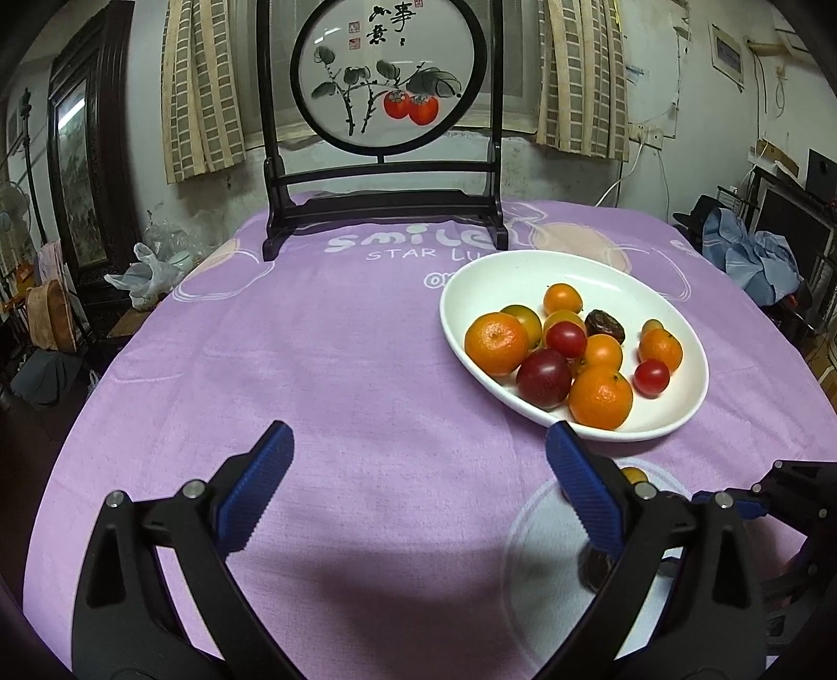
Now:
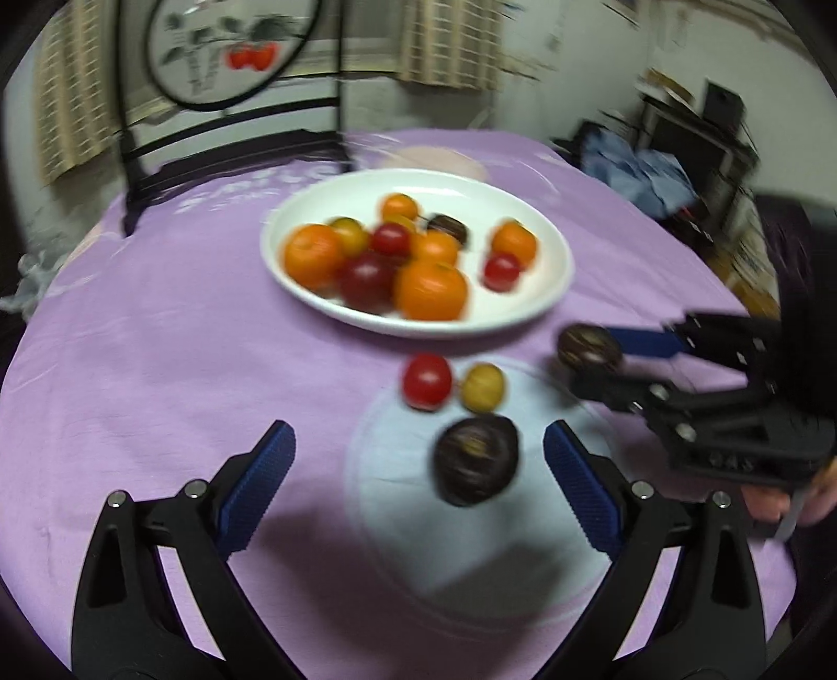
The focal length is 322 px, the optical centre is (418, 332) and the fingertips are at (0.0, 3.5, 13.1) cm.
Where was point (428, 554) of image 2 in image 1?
[556, 626]
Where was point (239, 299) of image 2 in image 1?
[408, 364]
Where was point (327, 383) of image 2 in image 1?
[496, 469]
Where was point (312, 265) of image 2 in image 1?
[499, 356]
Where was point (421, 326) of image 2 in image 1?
[591, 430]
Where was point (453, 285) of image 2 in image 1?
[622, 395]
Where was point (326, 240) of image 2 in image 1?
[513, 332]
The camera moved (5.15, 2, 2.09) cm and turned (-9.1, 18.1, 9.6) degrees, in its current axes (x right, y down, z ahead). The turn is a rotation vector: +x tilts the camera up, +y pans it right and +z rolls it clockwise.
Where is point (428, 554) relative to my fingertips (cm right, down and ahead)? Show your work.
Same point in image 1: (556, 626)
Lens distortion: too large to triangulate
Estimated depth: about 12.1 cm
Right of the camera: about 0.5 cm
Down from the camera: about 10.1 cm
From the fingertips = (right, down, depth) - fingertips = (0.5, 10.1, 12.1) - (0.0, 3.5, 13.1) = (0.5, 6.6, -1.0) cm
Between the fingers? no
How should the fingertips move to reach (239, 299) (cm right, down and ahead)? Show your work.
Same point in image 1: (408, 364)
Lens distortion: too large to triangulate
Estimated depth: about 22.0 cm
Right of the camera: about -13.7 cm
Down from the camera: about -2.5 cm
From the fingertips = (right, down, depth) - fingertips = (-13.7, -2.5, 22.0) - (0.0, 3.5, 13.1) = (-13.7, -6.0, 8.9) cm
Between the fingers? no
